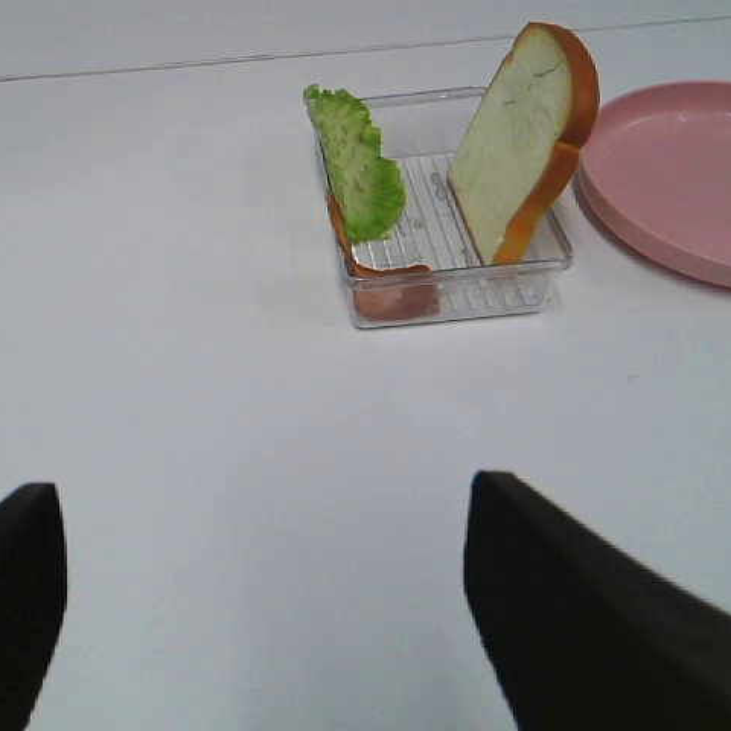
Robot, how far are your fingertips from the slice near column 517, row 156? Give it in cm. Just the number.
40.4

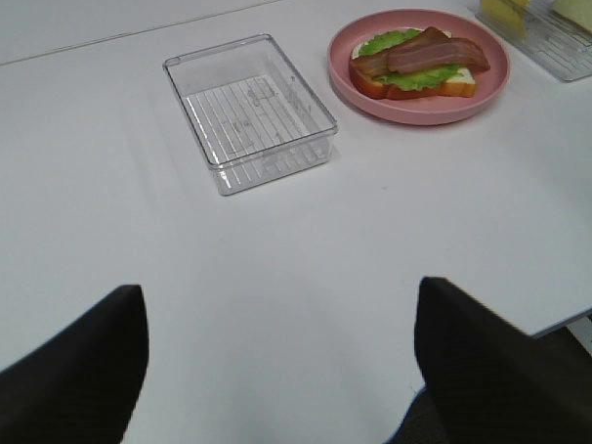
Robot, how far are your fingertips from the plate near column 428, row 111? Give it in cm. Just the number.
44.0

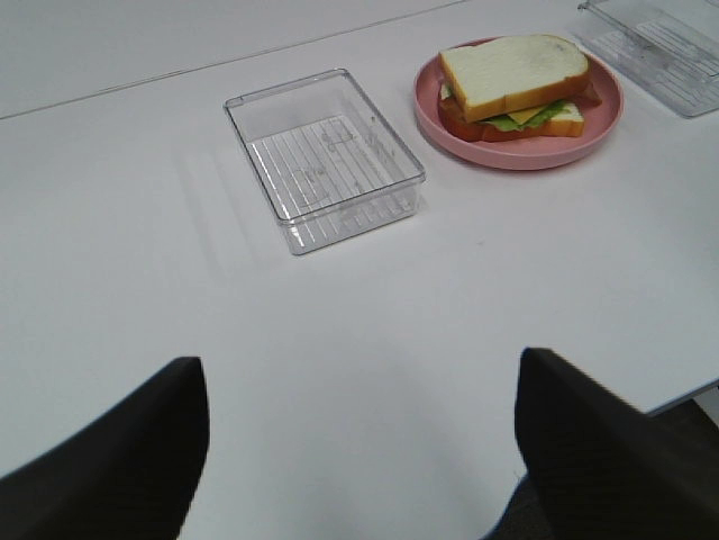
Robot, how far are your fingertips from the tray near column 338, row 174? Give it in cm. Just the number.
43.7

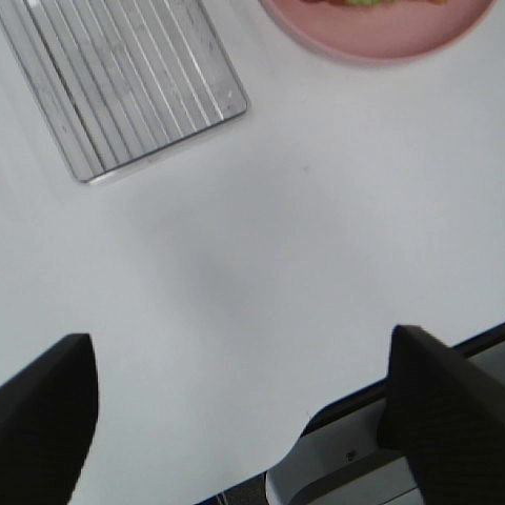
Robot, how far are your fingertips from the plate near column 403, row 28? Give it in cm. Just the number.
37.6

